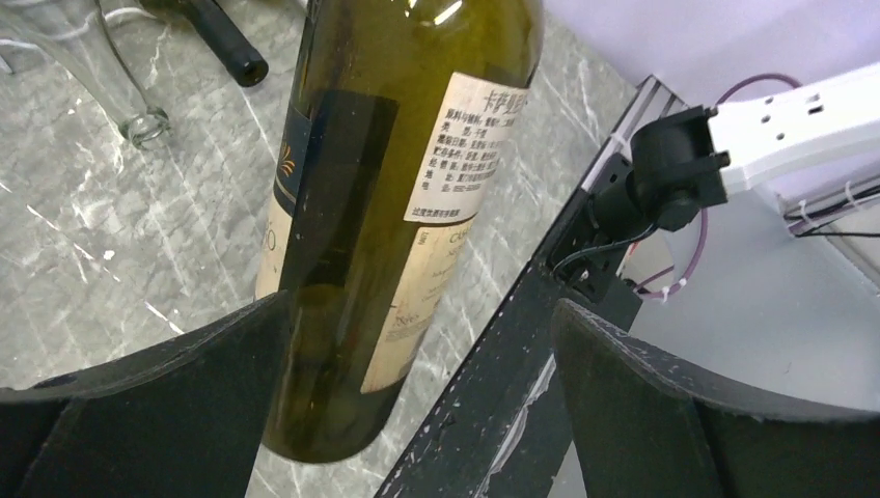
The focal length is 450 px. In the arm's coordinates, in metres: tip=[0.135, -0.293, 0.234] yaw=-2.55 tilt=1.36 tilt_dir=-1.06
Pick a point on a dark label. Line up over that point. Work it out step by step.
Dark label: at (298, 127)
Where the gripper would land: (414, 310)
Gap right in the picture ≈ -0.048 m
Gap up in the picture ≈ 0.040 m
Picture right, in the arm's axes = (cos(yaw), sin(yaw)) = (cos(-2.55), sin(-2.55)) = (-0.830, -0.558)
Picture up, in the arm's axes = (-sin(yaw), cos(yaw)) = (0.558, -0.830)
Move = gap right × picture right + gap up × picture up = -0.048 × (-0.830, -0.558) + 0.040 × (0.558, -0.830) = (0.062, -0.006) m
New position = tip + move = (0.135, -0.293) + (0.062, -0.006) = (0.197, -0.299) m
Distance to move = √(0.062² + (-0.006)²) = 0.062 m
Lined up already (within 0.02 m)? 0.062 ≥ 0.02, so no
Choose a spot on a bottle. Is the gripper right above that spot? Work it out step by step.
Bottle: at (416, 67)
Where the gripper would land: (414, 310)
Gap right in the picture ≈ -0.022 m
Gap up in the picture ≈ 0.043 m
Picture right, in the arm's axes = (cos(yaw), sin(yaw)) = (cos(-2.55), sin(-2.55)) = (-0.830, -0.558)
Picture up, in the arm's axes = (-sin(yaw), cos(yaw)) = (0.558, -0.830)
Move = gap right × picture right + gap up × picture up = -0.022 × (-0.830, -0.558) + 0.043 × (0.558, -0.830) = (0.042, -0.023) m
New position = tip + move = (0.135, -0.293) + (0.042, -0.023) = (0.177, -0.316) m
Distance to move = √(0.042² + (-0.023)²) = 0.048 m
Lined up (within 0.02 m)? 0.048 ≥ 0.02, so no
